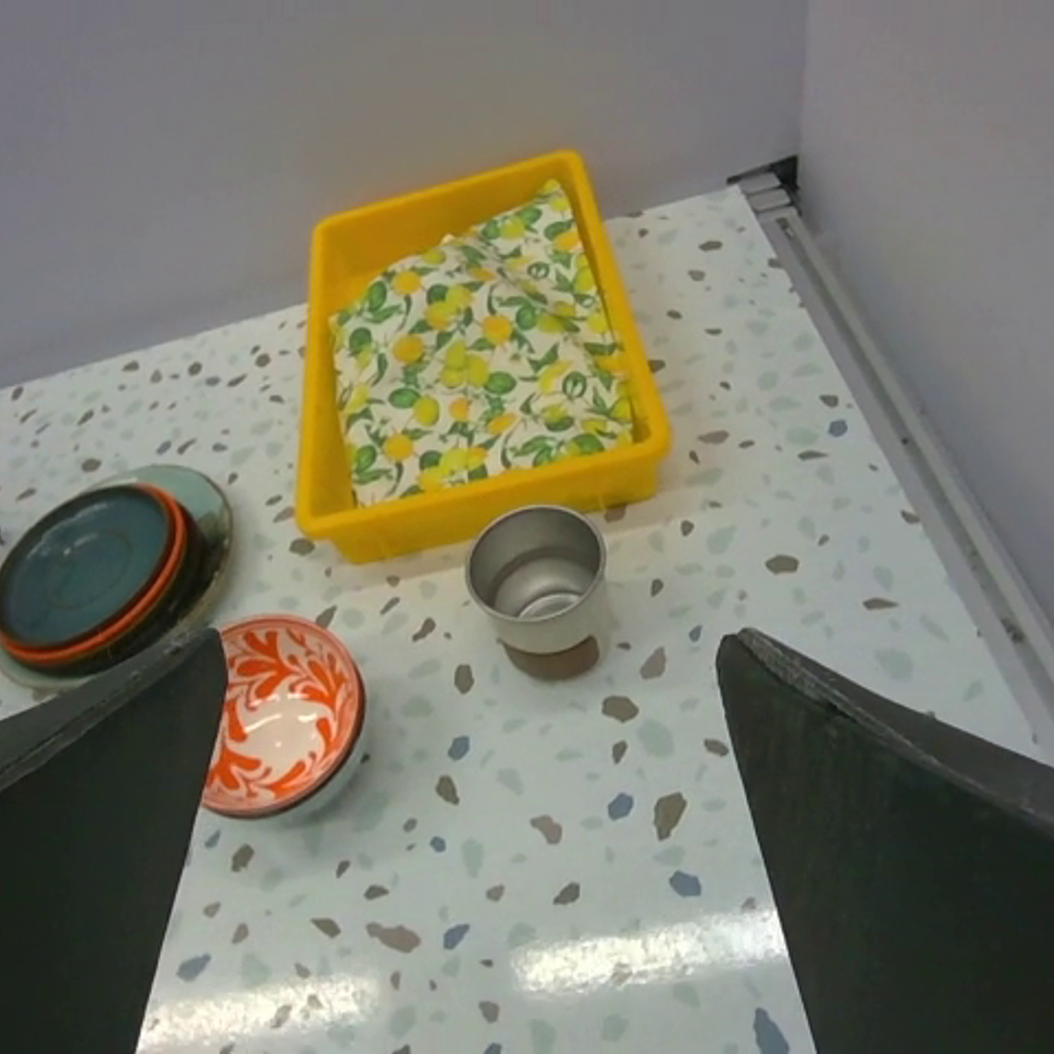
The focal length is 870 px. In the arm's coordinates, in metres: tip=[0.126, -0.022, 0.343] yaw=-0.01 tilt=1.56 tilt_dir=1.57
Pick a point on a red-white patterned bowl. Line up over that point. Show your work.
Red-white patterned bowl: pixel (288, 752)
Where the gripper would land: (657, 1015)
Gap right in the picture ≈ -0.191 m
Gap up in the picture ≈ 0.139 m
Picture right, in the arm's axes = (cos(yaw), sin(yaw)) = (cos(-0.01), sin(-0.01)) = (1.000, -0.010)
Picture up, in the arm's axes = (-sin(yaw), cos(yaw)) = (0.010, 1.000)
Move = gap right * picture right + gap up * picture up = -0.191 * (1.000, -0.010) + 0.139 * (0.010, 1.000) = (-0.190, 0.141) m
New position = tip + move = (0.126, -0.022) + (-0.190, 0.141) = (-0.064, 0.119) m
Length of the move = sqrt((-0.190)^2 + 0.141^2) = 0.237 m
Lined up before the move (within 0.02 m)? 0.237 >= 0.02, so no
